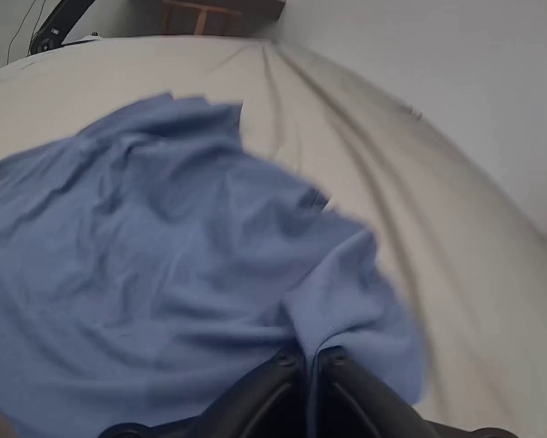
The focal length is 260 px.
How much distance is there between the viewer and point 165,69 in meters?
0.452

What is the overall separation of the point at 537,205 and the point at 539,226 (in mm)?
124

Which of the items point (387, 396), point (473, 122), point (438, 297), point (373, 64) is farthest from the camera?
point (373, 64)

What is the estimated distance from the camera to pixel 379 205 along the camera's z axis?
35.2 cm

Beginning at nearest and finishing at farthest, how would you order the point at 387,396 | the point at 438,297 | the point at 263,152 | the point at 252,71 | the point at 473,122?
the point at 387,396
the point at 438,297
the point at 263,152
the point at 252,71
the point at 473,122

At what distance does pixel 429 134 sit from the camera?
2.900 feet

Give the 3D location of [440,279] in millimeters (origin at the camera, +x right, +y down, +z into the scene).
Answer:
(220, 80, 286)

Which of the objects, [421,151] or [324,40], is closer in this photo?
[421,151]

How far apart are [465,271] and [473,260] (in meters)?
0.058

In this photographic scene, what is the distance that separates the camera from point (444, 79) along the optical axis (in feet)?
3.110

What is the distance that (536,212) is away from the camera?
841 millimetres

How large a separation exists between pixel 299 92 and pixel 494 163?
3.540 ft

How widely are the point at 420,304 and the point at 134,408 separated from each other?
0.932 ft

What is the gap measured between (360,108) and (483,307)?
24.87 inches

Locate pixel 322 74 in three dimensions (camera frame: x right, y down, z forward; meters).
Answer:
(0.166, -0.546, 0.860)

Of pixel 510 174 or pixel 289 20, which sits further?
pixel 289 20

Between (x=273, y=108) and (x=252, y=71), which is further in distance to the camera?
(x=252, y=71)

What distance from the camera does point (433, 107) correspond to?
1044mm

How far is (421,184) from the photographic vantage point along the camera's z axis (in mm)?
472

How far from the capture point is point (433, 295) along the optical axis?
0.260 meters

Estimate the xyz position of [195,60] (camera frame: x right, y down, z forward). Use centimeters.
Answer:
(-20.1, -38.2, 54.0)

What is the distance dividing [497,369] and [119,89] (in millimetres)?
698

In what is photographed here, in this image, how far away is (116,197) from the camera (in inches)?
7.62
